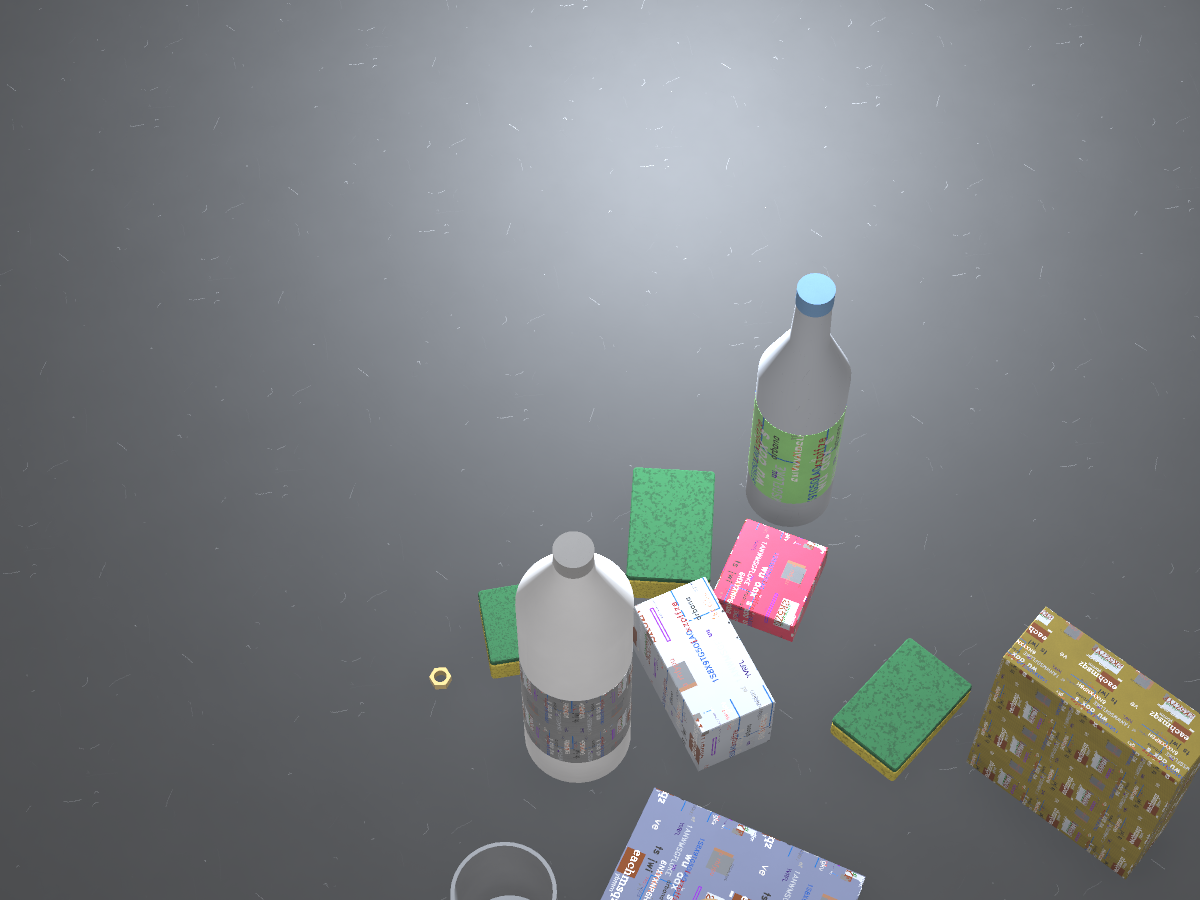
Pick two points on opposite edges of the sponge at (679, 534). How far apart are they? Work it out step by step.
Physical size ≈ 7.0 cm
Edges: (629, 532), (711, 536)
Size in pixels = √((711 - 629)² + (536 - 532)²) = 82 px
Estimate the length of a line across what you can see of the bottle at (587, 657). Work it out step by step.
Physical size ≈ 8.5 cm
Edges: (519, 657), (632, 657)
Size in pixels = 632 - 519 = 113 px
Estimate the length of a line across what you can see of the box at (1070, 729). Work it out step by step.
Physical size ≈ 16.4 cm
Edges: (996, 674), (1176, 807)
Size in pixels = √((1176 - 996)² + (807 - 674)²) = 224 px
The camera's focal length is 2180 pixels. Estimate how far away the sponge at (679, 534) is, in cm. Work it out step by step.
Distance = focal length × physical size / size in pixels = 2180 × 7.0 / 82 = 186.1 cm
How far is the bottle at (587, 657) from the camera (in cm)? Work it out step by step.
Distance = focal length × physical size / size in pixels = 2180 × 8.5 / 113 = 164.0 cm
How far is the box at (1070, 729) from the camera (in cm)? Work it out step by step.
Distance = focal length × physical size / size in pixels = 2180 × 16.4 / 224 = 159.6 cm
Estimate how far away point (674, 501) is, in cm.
188.6
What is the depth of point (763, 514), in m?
1.91
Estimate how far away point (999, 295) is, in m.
2.05
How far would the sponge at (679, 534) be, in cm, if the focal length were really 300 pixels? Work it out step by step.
Distance = focal length × physical size / size in pixels = 300 × 7.0 / 82 = 25.6 cm
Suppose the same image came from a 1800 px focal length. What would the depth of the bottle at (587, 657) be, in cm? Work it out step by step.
Distance = focal length × physical size / size in pixels = 1800 × 8.5 / 113 = 135.4 cm
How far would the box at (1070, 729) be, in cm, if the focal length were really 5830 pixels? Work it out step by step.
Distance = focal length × physical size / size in pixels = 5830 × 16.4 / 224 = 426.8 cm
